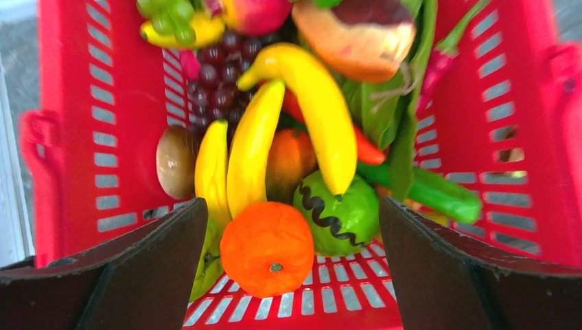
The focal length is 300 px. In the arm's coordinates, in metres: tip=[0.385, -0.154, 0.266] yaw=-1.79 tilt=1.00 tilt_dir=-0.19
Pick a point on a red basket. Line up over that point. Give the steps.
Red basket: at (114, 96)
Spot straight below the gripper: (300, 201)
Error right in the picture ≈ -0.144 m
Error up in the picture ≈ 0.084 m
Picture right, in the arm's axes = (cos(yaw), sin(yaw)) = (cos(-1.79), sin(-1.79)) = (-0.217, -0.976)
Picture up, in the arm's axes = (-sin(yaw), cos(yaw)) = (0.976, -0.217)
Move = error right × picture right + error up × picture up = -0.144 × (-0.217, -0.976) + 0.084 × (0.976, -0.217) = (0.113, 0.122) m
New position = tip + move = (0.385, -0.154) + (0.113, 0.122) = (0.498, -0.032) m
Length of the move = √(0.113² + 0.122²) = 0.166 m
Lined up before the move (within 0.02 m)? 0.166 ≥ 0.02, so no
